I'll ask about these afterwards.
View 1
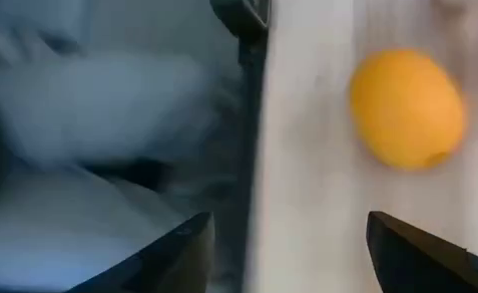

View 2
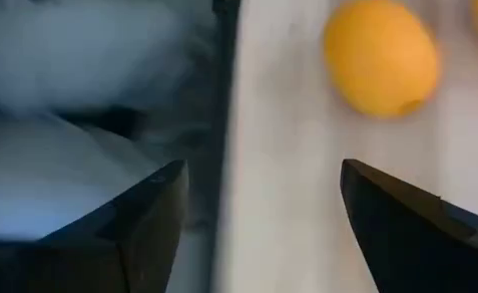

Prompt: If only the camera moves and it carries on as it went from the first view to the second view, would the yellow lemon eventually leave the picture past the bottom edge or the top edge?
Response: the top edge

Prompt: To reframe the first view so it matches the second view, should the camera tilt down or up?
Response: down

